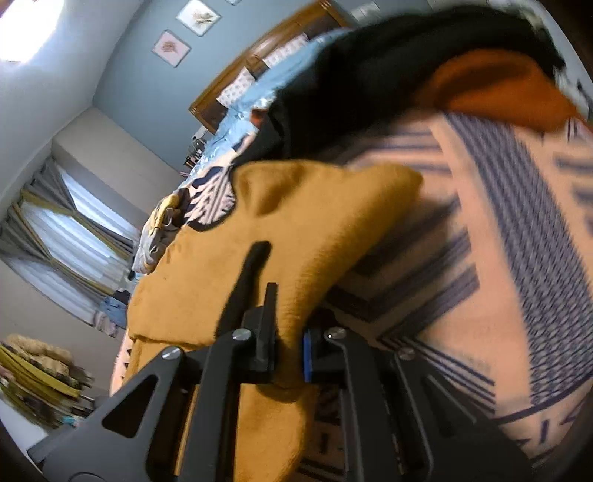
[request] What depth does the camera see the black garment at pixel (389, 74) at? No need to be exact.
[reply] The depth is 180 millimetres.
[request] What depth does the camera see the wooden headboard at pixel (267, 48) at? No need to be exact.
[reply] The depth is 1536 millimetres.
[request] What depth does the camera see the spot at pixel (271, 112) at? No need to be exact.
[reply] The depth is 296 millimetres.
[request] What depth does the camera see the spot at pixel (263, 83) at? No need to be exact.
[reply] The depth is 1391 millimetres.
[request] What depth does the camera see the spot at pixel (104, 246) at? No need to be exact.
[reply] The depth is 2125 millimetres.
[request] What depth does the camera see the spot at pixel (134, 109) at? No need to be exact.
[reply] The depth is 2091 millimetres.
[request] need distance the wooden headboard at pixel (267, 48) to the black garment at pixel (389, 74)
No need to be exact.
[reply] It's about 2024 millimetres.
